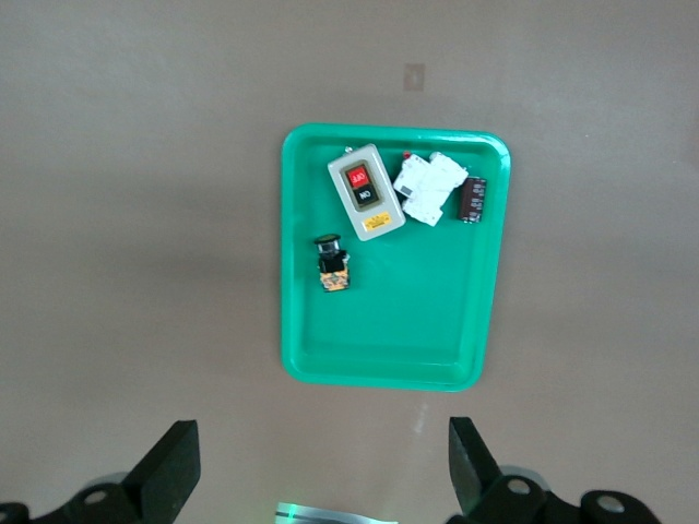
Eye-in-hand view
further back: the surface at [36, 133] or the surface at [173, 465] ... The surface at [36, 133].
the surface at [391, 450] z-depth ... 25 inches.
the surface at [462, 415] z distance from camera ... 24 inches.
